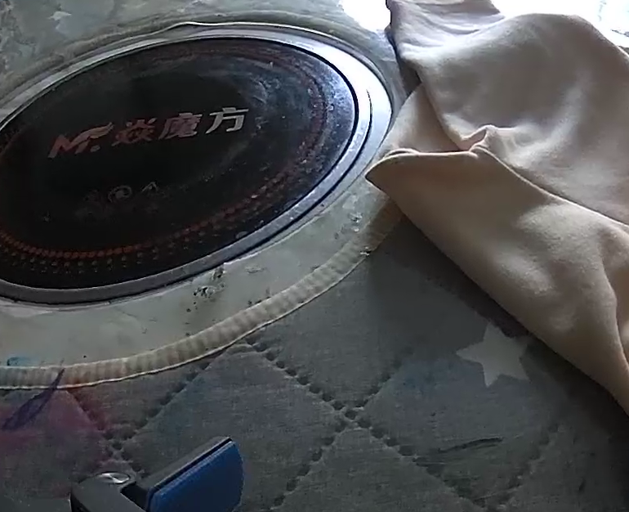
The surface at x=316, y=121 sits deeper in the scene than the quilted table cover at pixel x=354, y=417, by 11 centimetres.
By my estimate, the black round induction cooktop at pixel x=158, y=155 is 27 centimetres from the camera.
The segment joining the black round induction cooktop at pixel x=158, y=155 and the surface at x=605, y=365 has a length of 20 centimetres.
Depth-wise, of the surface at x=605, y=365 and the surface at x=287, y=325, the nearer is the surface at x=605, y=365.
When the surface at x=461, y=312 and the surface at x=275, y=81 are compared by distance to the camera, the closer is the surface at x=461, y=312.
The camera sees the surface at x=535, y=386 at a depth of 17 centimetres.
